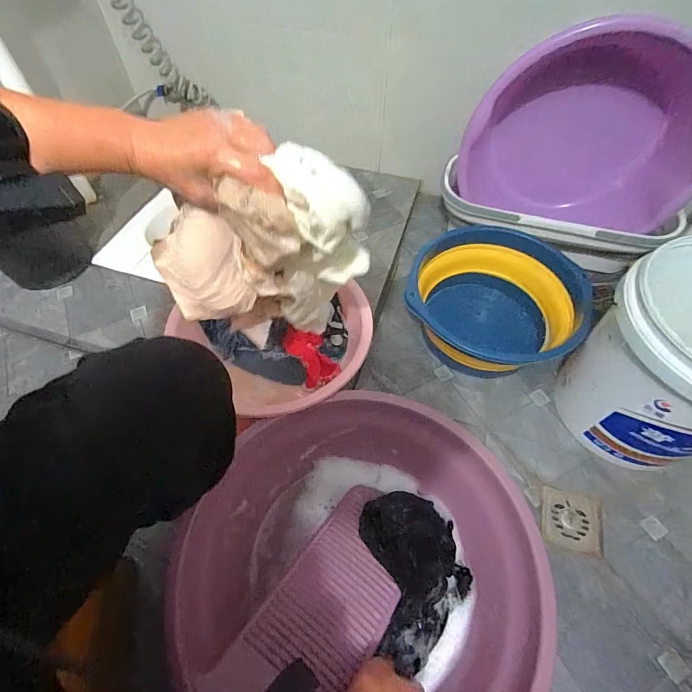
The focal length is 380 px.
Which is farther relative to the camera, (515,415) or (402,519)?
(515,415)

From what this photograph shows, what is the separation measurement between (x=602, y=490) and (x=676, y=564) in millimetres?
148

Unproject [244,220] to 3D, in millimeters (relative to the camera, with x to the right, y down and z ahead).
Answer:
(-94, -117, 354)

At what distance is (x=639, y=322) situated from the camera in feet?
1.828

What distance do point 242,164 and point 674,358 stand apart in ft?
1.975

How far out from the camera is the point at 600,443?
734 millimetres

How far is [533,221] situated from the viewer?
0.901 meters

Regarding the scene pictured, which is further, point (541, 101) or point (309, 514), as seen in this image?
point (541, 101)

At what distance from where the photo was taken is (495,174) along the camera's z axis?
1.077m

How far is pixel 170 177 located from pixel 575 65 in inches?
37.93

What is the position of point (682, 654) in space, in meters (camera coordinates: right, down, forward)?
(0.518, 0.474, 0.585)

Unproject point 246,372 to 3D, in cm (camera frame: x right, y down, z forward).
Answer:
(-19.5, 5.2, 74.7)

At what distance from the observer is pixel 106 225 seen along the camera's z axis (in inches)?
39.04

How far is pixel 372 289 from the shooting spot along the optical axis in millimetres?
930

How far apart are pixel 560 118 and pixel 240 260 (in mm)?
963

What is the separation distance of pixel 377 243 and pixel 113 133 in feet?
2.431

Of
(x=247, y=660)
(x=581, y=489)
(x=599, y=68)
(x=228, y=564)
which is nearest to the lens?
(x=247, y=660)

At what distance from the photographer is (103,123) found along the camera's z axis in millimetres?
316

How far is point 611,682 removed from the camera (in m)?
0.561

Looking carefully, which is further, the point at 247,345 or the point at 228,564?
the point at 247,345

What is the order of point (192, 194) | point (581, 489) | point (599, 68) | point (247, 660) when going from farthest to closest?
point (599, 68)
point (581, 489)
point (247, 660)
point (192, 194)

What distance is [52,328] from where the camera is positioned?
86.6 cm

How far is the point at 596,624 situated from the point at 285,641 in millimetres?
500
